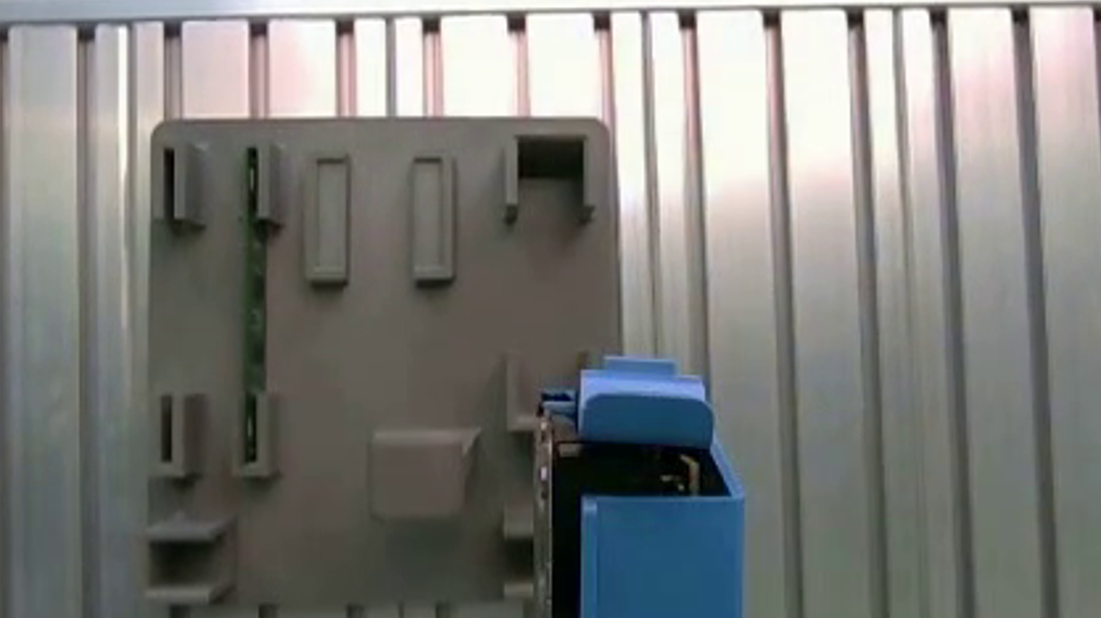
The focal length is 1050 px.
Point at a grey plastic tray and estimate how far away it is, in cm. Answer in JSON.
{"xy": [376, 289], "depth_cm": 46.3}
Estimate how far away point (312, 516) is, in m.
0.460
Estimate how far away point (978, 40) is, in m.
0.489
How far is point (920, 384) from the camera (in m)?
0.481
